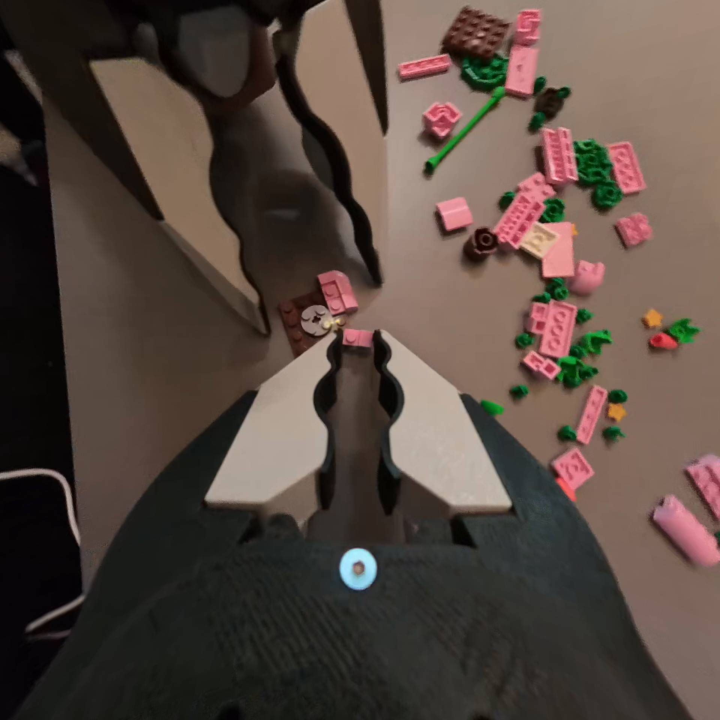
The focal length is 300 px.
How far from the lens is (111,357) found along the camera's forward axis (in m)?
0.153

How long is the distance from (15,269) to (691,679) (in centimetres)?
40.2

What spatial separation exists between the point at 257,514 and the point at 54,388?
0.161 m

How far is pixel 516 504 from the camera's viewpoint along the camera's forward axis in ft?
0.209

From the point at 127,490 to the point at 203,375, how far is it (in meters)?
0.065

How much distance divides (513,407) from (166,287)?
197mm

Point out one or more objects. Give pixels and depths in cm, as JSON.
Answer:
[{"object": "small pink brick", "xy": [356, 337], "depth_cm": 15.9}]

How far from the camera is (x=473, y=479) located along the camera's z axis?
6.9cm

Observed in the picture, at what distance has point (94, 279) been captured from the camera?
0.512 ft

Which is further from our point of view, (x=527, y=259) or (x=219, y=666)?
(x=527, y=259)

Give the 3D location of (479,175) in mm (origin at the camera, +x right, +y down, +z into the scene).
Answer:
(71, -110, 180)

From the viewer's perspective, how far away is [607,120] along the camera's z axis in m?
0.191

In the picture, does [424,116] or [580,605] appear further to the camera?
[424,116]

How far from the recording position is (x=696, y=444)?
17.1 centimetres

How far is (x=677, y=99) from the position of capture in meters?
0.196

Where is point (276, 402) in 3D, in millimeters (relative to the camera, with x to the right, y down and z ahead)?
(-25, 13, 90)

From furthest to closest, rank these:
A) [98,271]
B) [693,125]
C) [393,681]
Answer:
[693,125] → [98,271] → [393,681]

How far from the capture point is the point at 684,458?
16.9 centimetres
